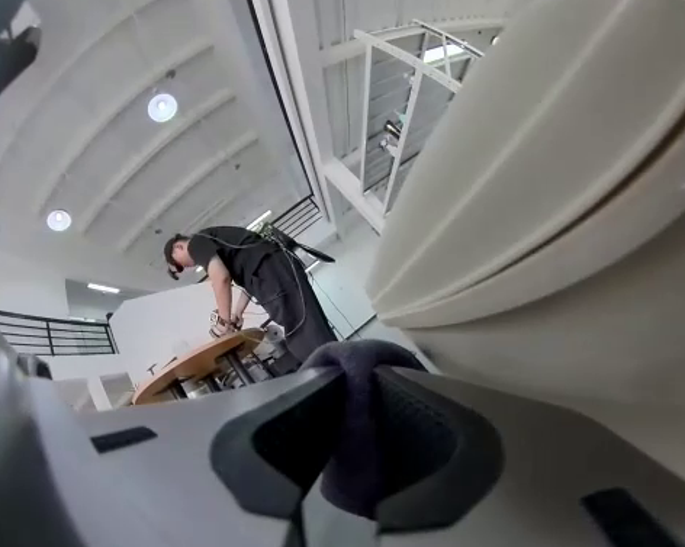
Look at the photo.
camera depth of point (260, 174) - 6.40 m
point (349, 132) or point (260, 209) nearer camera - point (349, 132)
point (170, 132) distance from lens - 3.66 m
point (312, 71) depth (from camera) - 1.64 m
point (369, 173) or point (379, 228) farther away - point (379, 228)
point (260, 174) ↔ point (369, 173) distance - 5.35 m
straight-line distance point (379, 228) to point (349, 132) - 1.70 m
